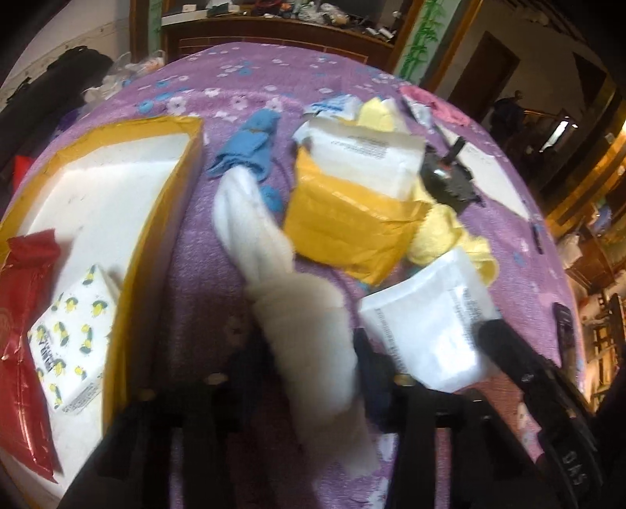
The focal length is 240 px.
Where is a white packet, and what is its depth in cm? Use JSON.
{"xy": [425, 318], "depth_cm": 12.0}
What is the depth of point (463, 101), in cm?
285.0
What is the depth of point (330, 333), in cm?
9.7
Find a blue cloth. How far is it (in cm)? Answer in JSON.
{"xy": [249, 147], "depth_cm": 15.7}
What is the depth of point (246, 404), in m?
0.069
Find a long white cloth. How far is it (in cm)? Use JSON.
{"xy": [303, 317], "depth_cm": 10.0}
